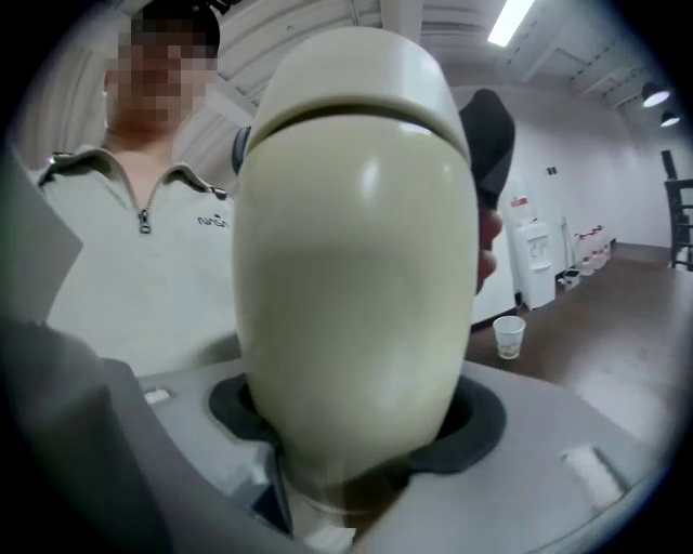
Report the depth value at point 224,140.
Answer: 130.0 cm or so.
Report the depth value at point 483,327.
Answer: 129.1 cm or so.
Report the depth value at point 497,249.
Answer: 115.3 cm or so.
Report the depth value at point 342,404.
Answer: 5.5 cm or so.
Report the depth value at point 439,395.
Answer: 6.0 cm or so.
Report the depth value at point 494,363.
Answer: 30.8 cm or so.
